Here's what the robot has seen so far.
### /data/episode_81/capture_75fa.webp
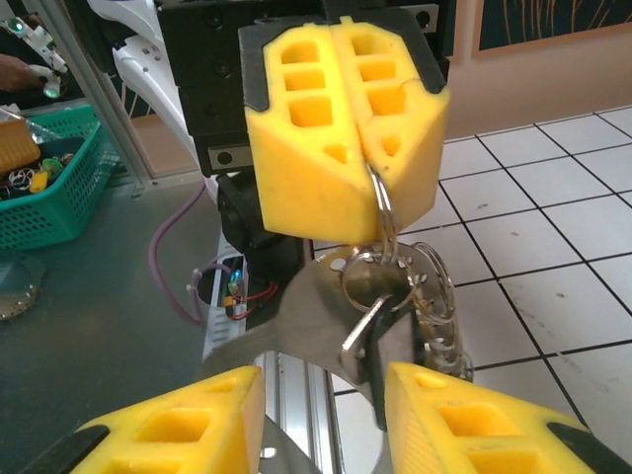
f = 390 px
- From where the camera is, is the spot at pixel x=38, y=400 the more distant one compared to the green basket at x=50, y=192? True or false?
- False
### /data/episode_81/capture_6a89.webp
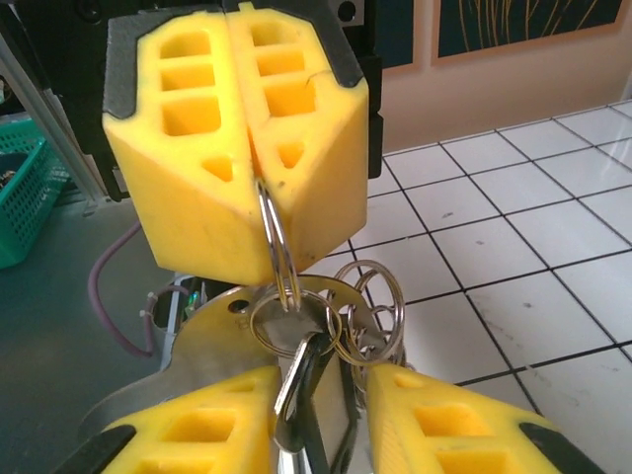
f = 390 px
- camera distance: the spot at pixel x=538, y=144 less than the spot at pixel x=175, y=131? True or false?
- False
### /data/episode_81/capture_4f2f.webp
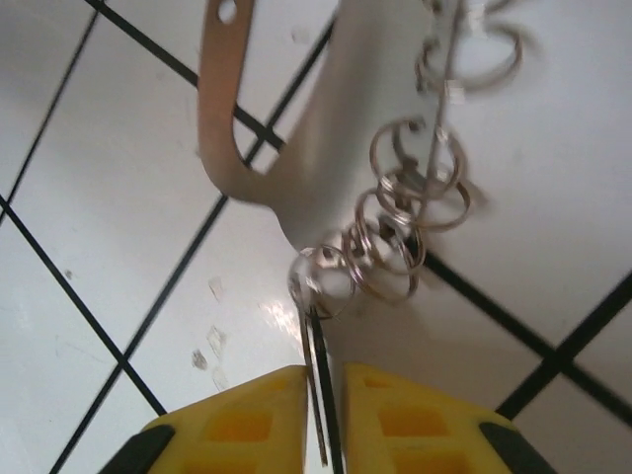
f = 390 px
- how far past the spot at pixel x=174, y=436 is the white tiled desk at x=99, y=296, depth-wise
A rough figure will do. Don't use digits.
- Ninety-one millimetres
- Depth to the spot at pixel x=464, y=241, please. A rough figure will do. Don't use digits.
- Ninety-eight millimetres
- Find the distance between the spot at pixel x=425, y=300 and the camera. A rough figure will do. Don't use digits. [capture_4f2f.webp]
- One hundred one millimetres
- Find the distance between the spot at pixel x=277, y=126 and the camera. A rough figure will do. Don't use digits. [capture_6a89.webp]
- Sixty-nine millimetres
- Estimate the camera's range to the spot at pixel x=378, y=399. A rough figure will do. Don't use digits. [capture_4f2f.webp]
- Seventy-two millimetres
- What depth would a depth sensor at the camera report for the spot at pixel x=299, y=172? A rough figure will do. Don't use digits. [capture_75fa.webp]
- Eighty-eight millimetres
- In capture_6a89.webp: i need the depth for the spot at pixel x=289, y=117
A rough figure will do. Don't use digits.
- Seventy-one millimetres
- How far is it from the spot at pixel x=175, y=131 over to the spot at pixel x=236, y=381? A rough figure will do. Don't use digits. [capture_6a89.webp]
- Fifty-two millimetres
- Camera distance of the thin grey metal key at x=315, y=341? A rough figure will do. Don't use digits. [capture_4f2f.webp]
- One hundred ten millimetres
